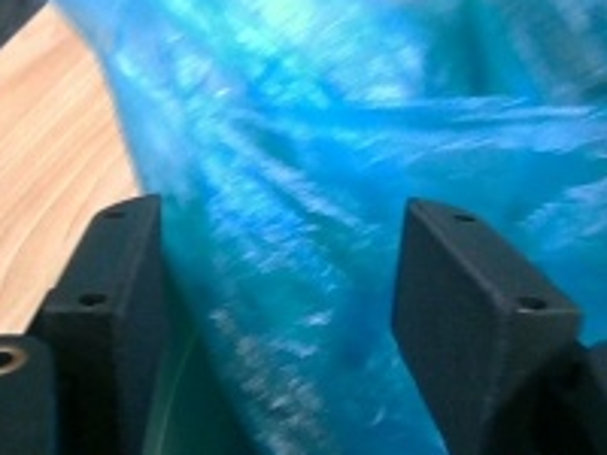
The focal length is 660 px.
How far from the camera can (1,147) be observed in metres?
0.387

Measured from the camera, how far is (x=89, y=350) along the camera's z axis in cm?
7.1

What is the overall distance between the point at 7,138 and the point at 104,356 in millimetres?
364

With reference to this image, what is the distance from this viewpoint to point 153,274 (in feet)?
0.305

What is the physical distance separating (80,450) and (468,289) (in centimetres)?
5.0

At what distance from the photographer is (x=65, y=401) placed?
72 mm

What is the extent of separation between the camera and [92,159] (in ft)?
1.241

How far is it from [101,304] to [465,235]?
51 millimetres

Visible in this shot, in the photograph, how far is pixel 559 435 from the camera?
0.235 ft

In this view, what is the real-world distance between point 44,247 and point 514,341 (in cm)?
32.0

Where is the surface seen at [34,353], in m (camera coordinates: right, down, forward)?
(-0.029, 0.014, 0.068)

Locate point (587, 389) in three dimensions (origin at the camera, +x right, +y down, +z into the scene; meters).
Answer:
(0.028, 0.016, 0.068)

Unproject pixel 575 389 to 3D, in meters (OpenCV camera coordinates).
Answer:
(0.028, 0.017, 0.072)

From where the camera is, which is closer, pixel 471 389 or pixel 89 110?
pixel 471 389

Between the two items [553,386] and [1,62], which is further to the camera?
[1,62]

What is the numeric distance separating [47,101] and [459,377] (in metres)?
0.382

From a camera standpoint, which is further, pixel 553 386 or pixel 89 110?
pixel 89 110

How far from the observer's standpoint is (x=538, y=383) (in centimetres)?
7.5

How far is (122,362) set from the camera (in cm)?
7.3

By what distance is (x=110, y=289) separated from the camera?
0.248ft
